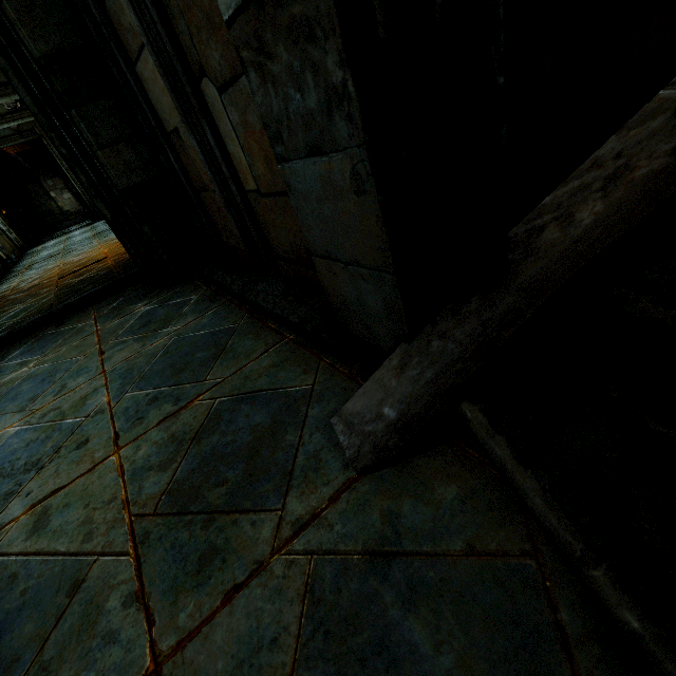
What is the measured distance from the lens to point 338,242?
3.70ft

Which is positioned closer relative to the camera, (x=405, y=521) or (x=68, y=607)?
(x=405, y=521)

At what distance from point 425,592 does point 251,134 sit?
71.4 inches

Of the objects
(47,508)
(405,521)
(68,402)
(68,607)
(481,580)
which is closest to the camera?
(481,580)

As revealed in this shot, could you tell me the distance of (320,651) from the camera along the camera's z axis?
746 mm

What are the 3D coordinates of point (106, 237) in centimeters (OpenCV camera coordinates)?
(-631, -275, 920)

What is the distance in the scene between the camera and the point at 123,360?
2.28 meters

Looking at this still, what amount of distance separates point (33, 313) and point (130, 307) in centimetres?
249

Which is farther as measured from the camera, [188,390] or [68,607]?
[188,390]

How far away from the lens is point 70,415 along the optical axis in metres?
1.91

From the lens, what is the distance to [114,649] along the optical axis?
34.4 inches

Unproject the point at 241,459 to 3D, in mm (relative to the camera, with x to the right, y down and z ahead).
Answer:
(-360, 454, 1259)

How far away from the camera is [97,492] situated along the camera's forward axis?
135 cm

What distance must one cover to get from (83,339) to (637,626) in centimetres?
353

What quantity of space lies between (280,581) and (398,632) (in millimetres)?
321

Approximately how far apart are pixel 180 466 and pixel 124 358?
52.5 inches

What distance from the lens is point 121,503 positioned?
1.27 meters

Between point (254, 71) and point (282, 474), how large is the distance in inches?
48.9

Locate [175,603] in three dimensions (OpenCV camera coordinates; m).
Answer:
(-0.44, 0.72, 0.92)

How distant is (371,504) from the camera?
98 centimetres

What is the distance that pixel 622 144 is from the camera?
0.89 m

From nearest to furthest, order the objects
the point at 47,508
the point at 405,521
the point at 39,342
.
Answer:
1. the point at 405,521
2. the point at 47,508
3. the point at 39,342

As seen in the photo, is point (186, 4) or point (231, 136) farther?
point (231, 136)
